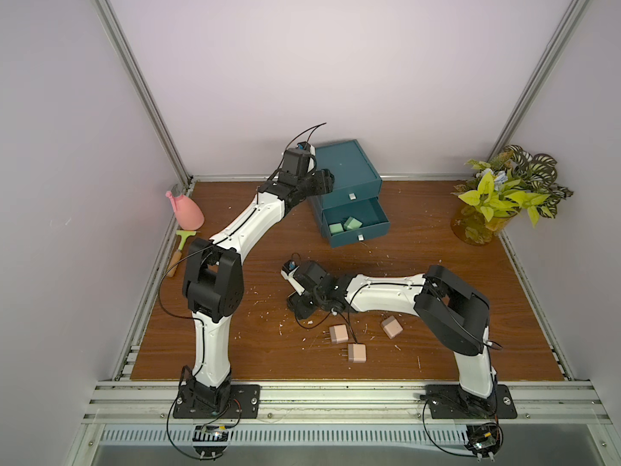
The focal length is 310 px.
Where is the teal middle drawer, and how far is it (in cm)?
(375, 226), 90.1 cm
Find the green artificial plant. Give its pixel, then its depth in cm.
(517, 179), 86.9 cm
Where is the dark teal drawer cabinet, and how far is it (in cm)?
(352, 209), 91.8 cm
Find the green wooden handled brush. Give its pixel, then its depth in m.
(182, 233), 1.081 m
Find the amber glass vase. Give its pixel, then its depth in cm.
(482, 217), 79.9 cm
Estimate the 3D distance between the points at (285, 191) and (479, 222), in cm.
67.4
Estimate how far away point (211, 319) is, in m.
0.551
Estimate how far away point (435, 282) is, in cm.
55.3
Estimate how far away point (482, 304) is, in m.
0.520
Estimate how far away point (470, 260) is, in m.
1.007
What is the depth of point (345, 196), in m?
0.927
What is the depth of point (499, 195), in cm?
89.8
